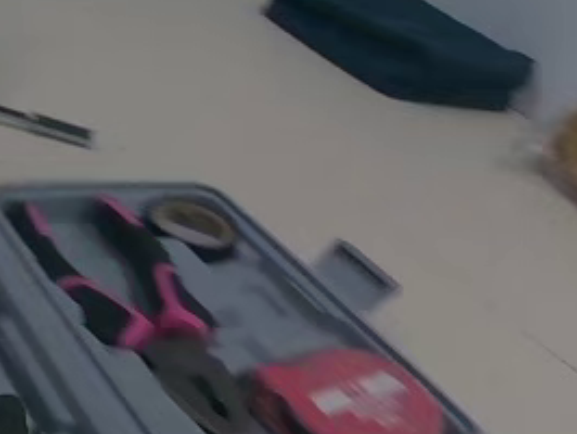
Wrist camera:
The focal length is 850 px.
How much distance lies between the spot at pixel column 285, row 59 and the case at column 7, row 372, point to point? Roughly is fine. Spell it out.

Five hundred fifty-three millimetres.

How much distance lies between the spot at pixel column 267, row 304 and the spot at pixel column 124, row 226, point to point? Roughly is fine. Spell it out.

Sixty-eight millimetres.

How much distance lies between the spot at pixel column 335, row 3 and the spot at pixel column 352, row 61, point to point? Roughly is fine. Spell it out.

Seventy-three millimetres.

